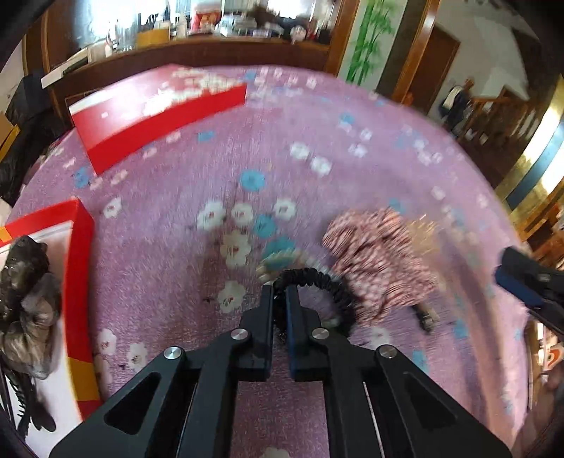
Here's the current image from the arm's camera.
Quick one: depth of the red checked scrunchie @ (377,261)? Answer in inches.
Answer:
5.3
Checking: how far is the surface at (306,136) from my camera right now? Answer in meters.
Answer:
0.249
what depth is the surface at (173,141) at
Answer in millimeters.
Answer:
209
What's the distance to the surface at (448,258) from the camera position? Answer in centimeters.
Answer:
17.8
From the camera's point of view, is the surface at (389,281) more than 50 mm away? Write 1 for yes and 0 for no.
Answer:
1
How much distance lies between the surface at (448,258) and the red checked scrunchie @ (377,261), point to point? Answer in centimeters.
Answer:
12.3
